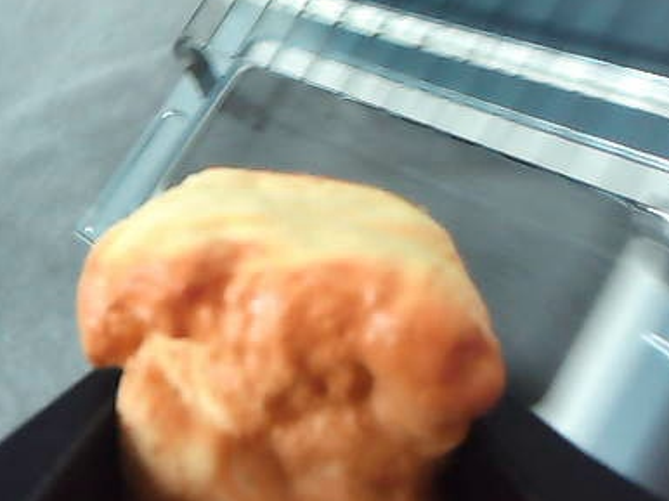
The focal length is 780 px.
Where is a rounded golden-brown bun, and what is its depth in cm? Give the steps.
Location: (292, 392)
Edge pixels: (120, 379), (505, 379)
Span in the image = 505 - 120 = 385 px
Actual span ≈ 4.4 cm
Distance = focal length × actual span / span in the image = 780 × 4.4 / 385 = 8.9 cm
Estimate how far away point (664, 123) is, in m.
0.297
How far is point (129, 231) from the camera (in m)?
0.097
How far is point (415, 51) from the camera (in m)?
0.374
